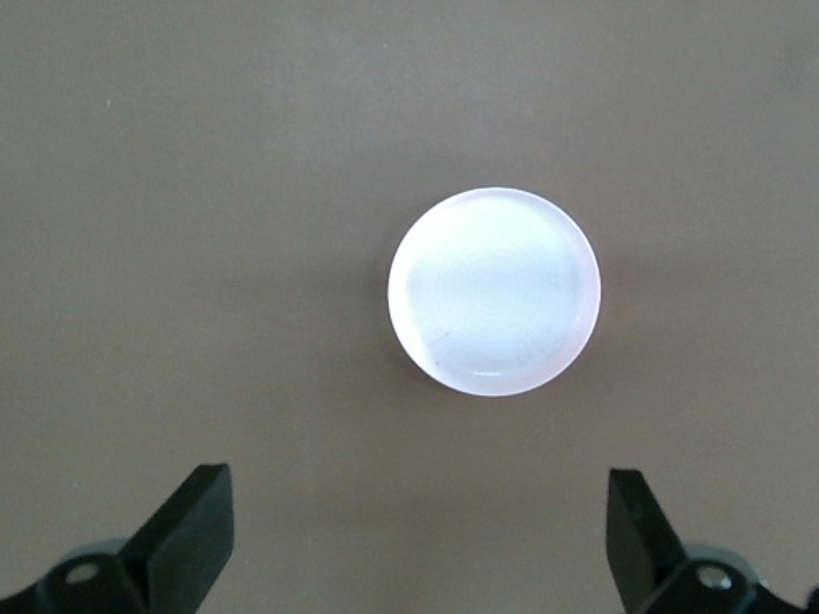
Operator: How far laterally do the gripper fingers have to travel to be aligned with the pale plate @ (495, 292)?
[a] left 4 centimeters
[b] right 4 centimeters
Robot: b
Operator: Forward distance along the approach axis, fingertips to the pale plate @ (495, 292)?
[a] 22 centimeters
[b] 6 centimeters
[c] 11 centimeters
[d] 41 centimeters
Robot: d
